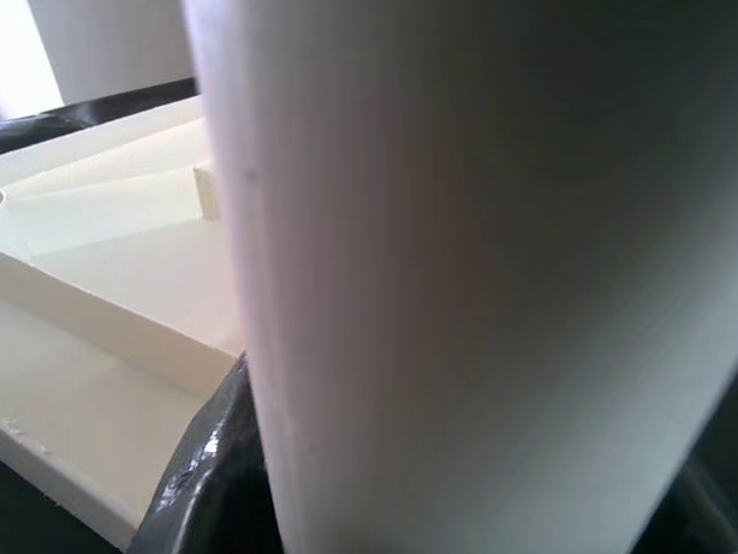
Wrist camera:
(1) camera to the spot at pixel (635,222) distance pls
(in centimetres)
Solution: 4.6 cm.
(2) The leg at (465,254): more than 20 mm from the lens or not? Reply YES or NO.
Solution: YES.
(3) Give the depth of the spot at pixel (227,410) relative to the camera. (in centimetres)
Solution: 6.6 cm.
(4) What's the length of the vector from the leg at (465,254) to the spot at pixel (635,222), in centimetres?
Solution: 1.7 cm.
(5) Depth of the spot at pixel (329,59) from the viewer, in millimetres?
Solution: 44 mm.
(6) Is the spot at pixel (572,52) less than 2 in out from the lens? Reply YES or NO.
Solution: YES.
